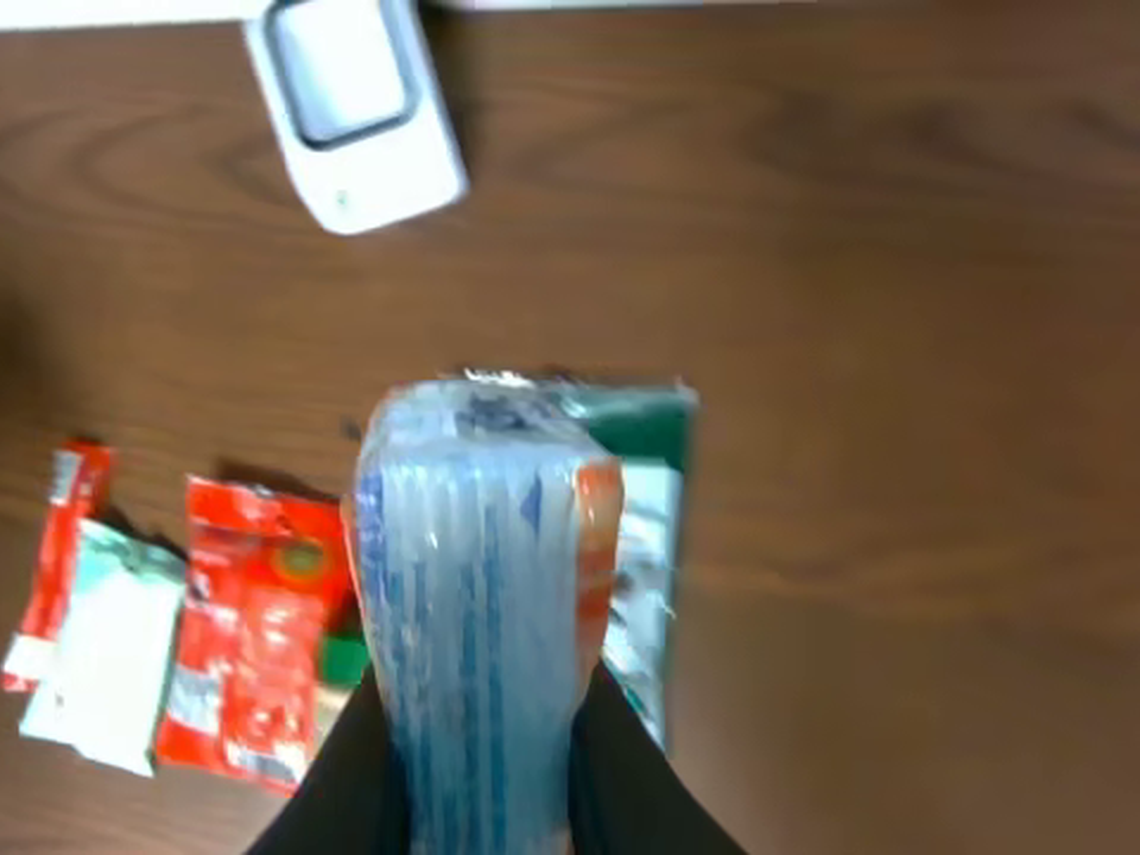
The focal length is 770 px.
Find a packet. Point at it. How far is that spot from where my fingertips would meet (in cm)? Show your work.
Where the fingertips would meet: pixel (466, 707), depth ≈ 9.5 cm
Packet: pixel (81, 459), depth ≈ 48.3 cm
Forward = object depth - fingertip depth = 48.3 - 9.5 = 38.8 cm
Right of the fingertips ≈ -24.3 cm
Down from the fingertips ≈ -1.2 cm
Total distance = sqrt(forward^2 + right^2 + down^2) = sqrt(38.8^2 + (-24.3)^2 + (-1.2)^2) = 45.8 cm
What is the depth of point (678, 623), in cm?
41.7
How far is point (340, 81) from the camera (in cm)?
41.9
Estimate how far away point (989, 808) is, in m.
0.38
